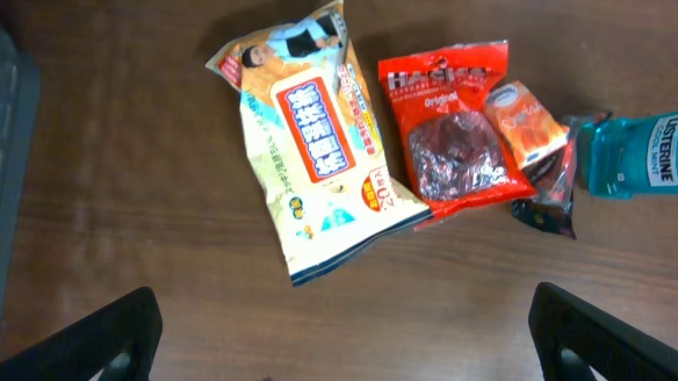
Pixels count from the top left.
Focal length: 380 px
Q: Is the red candy bag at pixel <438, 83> located at the right of the gripper, in this picture?
1: Yes
2: No
A: 1
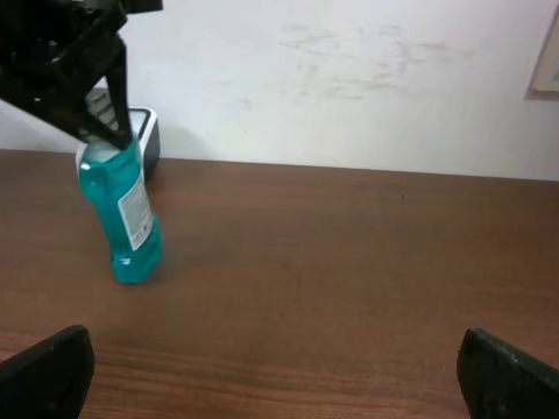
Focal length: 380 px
Q: Is the bottle located at the right of the gripper, in this picture?
1: No
2: Yes
A: 1
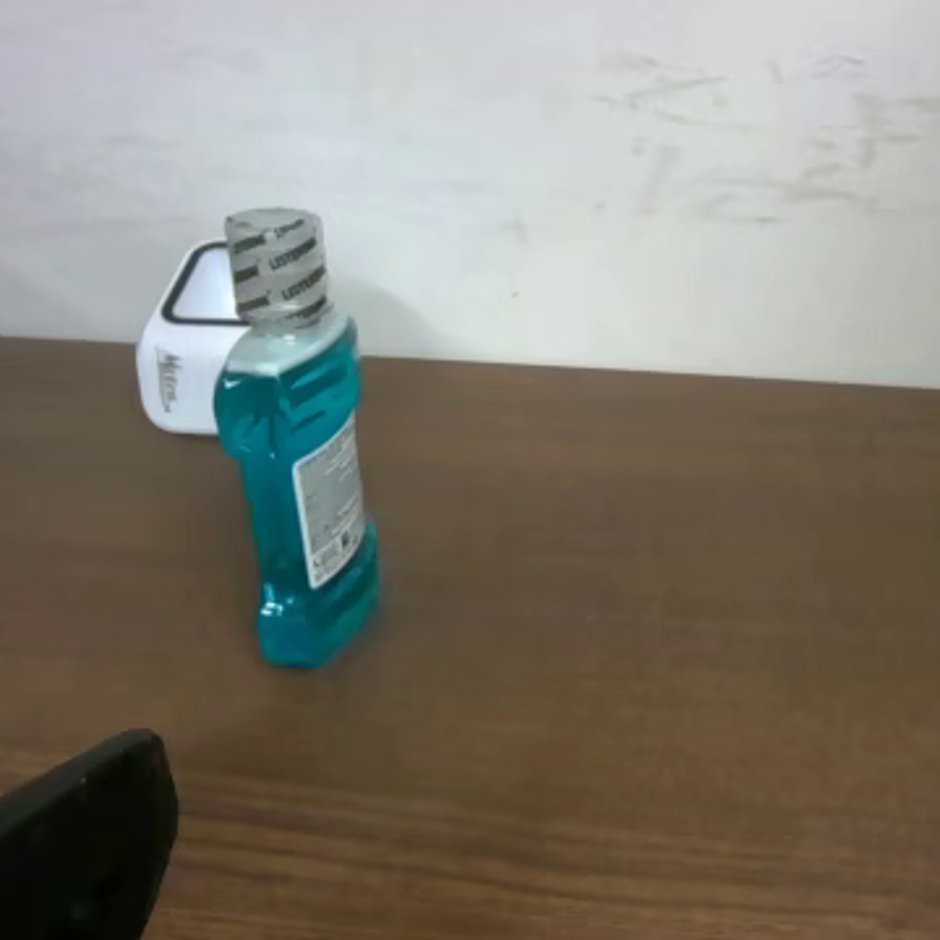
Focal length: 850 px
Q: Is the bottle located at the right of the gripper, in this picture?
1: Yes
2: No
A: 2
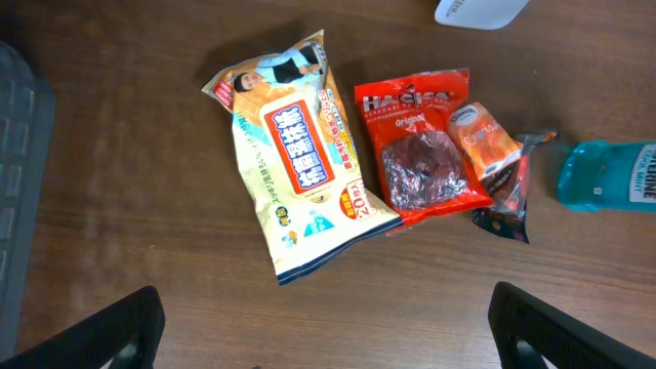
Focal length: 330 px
Q: Is the bottle at pixel <607, 180> located at the right of the gripper, in this picture?
1: Yes
2: No
A: 1
